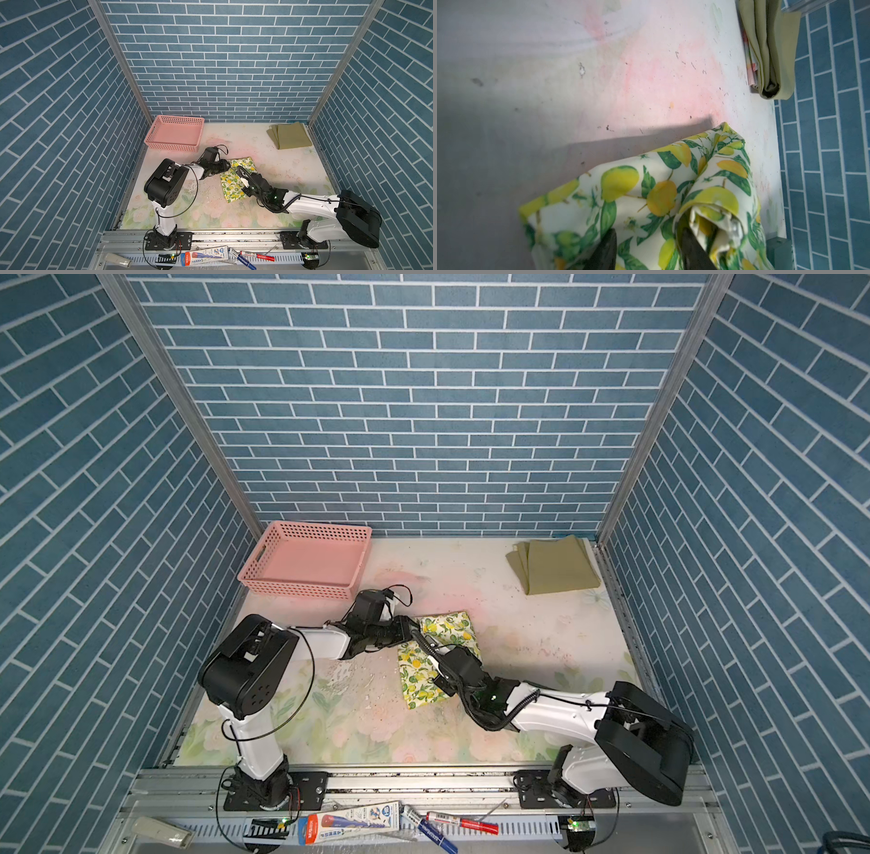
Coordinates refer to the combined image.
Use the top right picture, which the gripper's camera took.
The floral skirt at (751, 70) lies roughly 36.1 cm from the fingertips.
